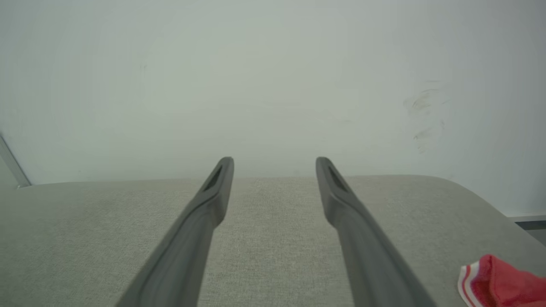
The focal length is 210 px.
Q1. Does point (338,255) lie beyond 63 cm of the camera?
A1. Nope

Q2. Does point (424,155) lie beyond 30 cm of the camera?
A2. Yep

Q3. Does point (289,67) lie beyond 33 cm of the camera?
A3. Yep

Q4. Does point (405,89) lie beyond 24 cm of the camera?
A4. Yep

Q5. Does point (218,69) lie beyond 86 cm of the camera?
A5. Nope

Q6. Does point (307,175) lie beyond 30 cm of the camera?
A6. Yep

